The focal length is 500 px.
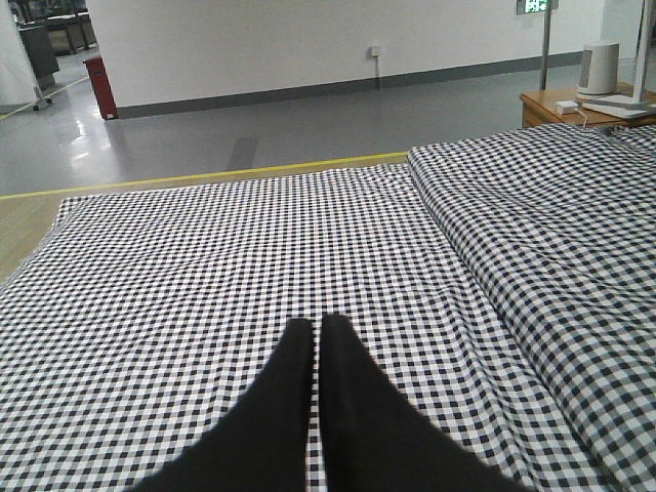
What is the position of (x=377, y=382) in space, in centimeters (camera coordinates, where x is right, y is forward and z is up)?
(1.2, 9.6, -3.0)

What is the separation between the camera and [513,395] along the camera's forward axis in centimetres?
67.0

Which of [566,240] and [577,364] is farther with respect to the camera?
[566,240]

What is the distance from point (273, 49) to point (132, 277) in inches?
143.47

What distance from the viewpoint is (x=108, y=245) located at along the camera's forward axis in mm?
1233

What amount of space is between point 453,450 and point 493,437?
0.604 metres

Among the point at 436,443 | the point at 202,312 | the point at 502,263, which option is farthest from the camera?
the point at 202,312

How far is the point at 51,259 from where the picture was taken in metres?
1.199

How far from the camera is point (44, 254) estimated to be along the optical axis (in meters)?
1.226

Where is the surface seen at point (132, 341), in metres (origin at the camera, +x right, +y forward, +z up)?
(-0.311, 0.877, -0.200)

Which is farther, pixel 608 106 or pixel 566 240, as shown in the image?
pixel 608 106

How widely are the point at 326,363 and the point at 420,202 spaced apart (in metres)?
1.147

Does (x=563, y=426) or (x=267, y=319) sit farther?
(x=267, y=319)

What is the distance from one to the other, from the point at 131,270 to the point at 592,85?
163.5cm

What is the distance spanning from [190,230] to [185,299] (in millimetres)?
311

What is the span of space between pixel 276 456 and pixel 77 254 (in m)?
1.259

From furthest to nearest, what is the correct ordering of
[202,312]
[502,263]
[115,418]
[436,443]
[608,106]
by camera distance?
[608,106]
[202,312]
[502,263]
[115,418]
[436,443]

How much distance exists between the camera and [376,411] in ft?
0.280

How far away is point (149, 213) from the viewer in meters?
1.378

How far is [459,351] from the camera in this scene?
750 mm

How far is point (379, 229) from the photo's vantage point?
1.128 meters

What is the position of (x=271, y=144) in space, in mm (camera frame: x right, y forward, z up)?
(-296, 3445, 551)

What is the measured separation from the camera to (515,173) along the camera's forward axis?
1157mm
